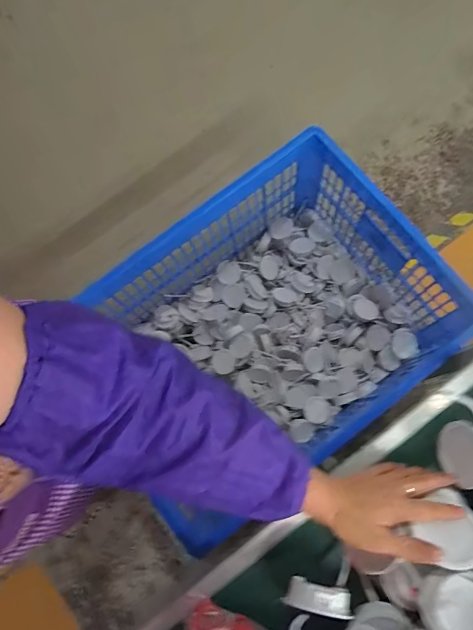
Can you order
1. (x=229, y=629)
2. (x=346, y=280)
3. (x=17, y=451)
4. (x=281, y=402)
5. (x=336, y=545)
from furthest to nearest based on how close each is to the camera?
(x=346, y=280), (x=281, y=402), (x=336, y=545), (x=229, y=629), (x=17, y=451)

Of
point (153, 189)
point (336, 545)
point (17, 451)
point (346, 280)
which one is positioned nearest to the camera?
point (17, 451)

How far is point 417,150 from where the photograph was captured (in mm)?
1357

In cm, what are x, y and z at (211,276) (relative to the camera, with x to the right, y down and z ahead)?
(-7.2, -11.2, 117.6)

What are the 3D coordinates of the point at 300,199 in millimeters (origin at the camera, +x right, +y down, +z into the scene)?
(200, -345, 1181)

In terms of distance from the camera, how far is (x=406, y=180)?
53.59 inches

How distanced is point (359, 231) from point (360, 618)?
3.089ft

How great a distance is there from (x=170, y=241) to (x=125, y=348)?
672 millimetres

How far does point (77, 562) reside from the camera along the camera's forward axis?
3.670ft

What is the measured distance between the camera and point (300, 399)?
1.021m

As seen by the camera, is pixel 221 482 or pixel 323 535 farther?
pixel 323 535

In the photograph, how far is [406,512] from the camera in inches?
13.46

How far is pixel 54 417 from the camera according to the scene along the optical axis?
0.755 feet

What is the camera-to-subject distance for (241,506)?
0.326 m

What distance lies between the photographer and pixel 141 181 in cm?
143.0

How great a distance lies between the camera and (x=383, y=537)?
1.040 ft

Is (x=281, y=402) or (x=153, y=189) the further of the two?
(x=153, y=189)

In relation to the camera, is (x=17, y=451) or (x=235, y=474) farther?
(x=235, y=474)

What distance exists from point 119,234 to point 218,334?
1.936 feet

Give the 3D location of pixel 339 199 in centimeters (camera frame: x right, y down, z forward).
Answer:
(28.7, -31.2, 105.2)

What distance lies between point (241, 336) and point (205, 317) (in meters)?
0.133

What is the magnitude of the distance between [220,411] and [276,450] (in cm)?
6.3

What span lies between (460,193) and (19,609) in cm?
204.6
